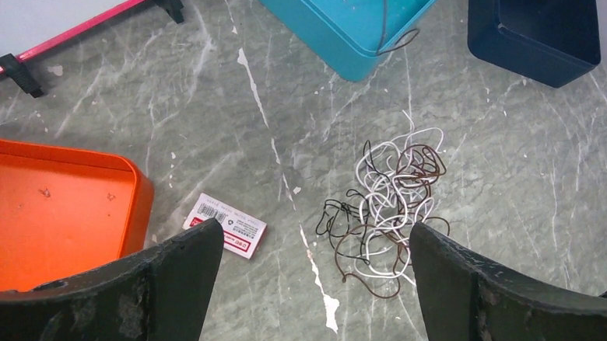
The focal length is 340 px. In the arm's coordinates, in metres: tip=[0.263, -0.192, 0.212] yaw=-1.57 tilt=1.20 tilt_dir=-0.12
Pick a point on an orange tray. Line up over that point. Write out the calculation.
Orange tray: pixel (70, 199)
Spot straight below the gripper: (261, 258)
Error right in the image ≈ -0.173 m
Error up in the image ≈ 0.044 m
Image right, in the arm's axes = (cos(yaw), sin(yaw)) = (cos(-1.57), sin(-1.57)) = (0.001, -1.000)
Image up, in the arm's axes = (-sin(yaw), cos(yaw)) = (1.000, 0.001)
Move = error right × image right + error up × image up = -0.173 × (0.001, -1.000) + 0.044 × (1.000, 0.001) = (0.044, 0.173) m
Target = tip + move = (0.263, -0.192) + (0.044, 0.173) = (0.307, -0.019) m
Distance to move = √(0.044² + 0.173²) = 0.179 m
Already lined up (within 0.02 m)? 0.179 ≥ 0.02, so no
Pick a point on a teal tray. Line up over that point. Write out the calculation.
Teal tray: pixel (342, 57)
Spot straight below the gripper: (261, 258)
Error right in the image ≈ 0.072 m
Error up in the image ≈ 0.226 m
Image right, in the arm's axes = (cos(yaw), sin(yaw)) = (cos(-1.57), sin(-1.57)) = (0.001, -1.000)
Image up, in the arm's axes = (-sin(yaw), cos(yaw)) = (1.000, 0.001)
Move = error right × image right + error up × image up = 0.072 × (0.001, -1.000) + 0.226 × (1.000, 0.001) = (0.226, -0.072) m
Target = tip + move = (0.263, -0.192) + (0.226, -0.072) = (0.489, -0.264) m
Distance to move = √(0.226² + (-0.072)²) = 0.237 m
Already lined up (within 0.02 m)? 0.237 ≥ 0.02, so no
